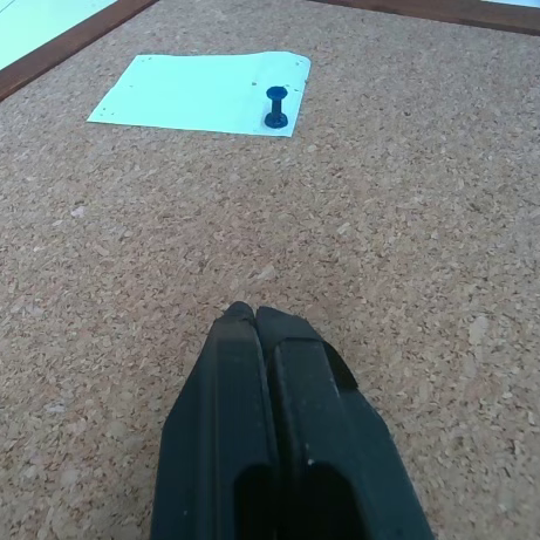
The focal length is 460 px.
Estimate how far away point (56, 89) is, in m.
0.188
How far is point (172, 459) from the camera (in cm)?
6.5
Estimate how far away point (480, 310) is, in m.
0.105
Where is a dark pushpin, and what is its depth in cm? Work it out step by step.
Pixel: (274, 108)
Edge pixels: (276, 86), (276, 128)
Apparent size = 128 - 86 = 42 px
True size ≈ 1.3 cm
Distance = focal length * true size / apparent size = 460 * 1.3 / 42 = 14.2 cm
